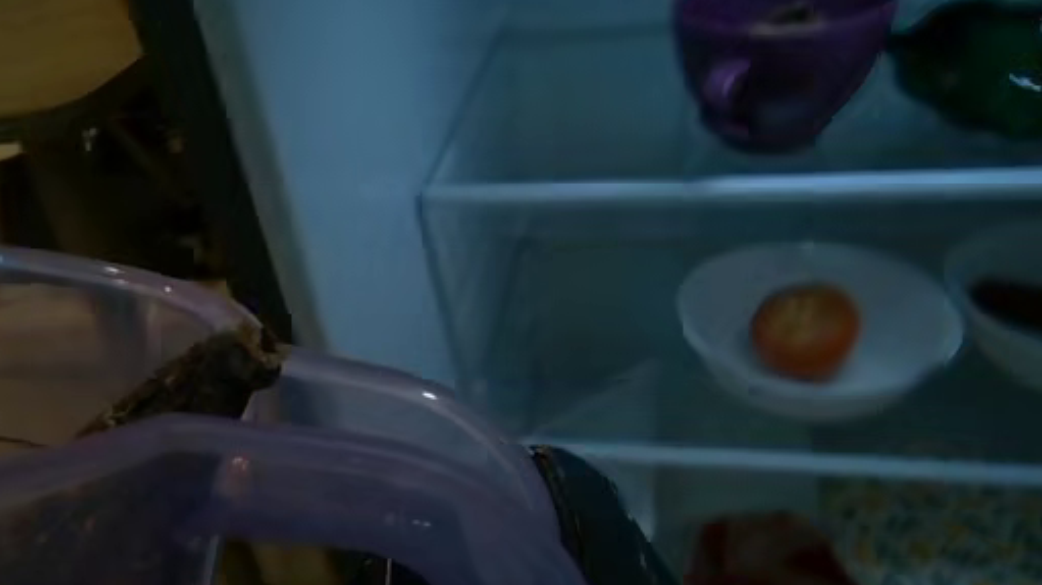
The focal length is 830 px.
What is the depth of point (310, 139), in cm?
32.2
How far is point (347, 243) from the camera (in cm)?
35.5
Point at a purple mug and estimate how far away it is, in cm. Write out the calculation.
Position in the image: (782, 45)
Opposite edges: (686, 74), (884, 45)
Span in the image = sqrt((884 - 686)**2 + (74 - 45)**2) = 200 px
Real span ~ 8.5 cm
Distance = focal length * real span / span in the image = 830 * 8.5 / 200 = 35.3 cm
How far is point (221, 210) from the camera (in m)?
0.30
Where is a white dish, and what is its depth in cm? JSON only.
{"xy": [908, 337], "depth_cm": 46.4}
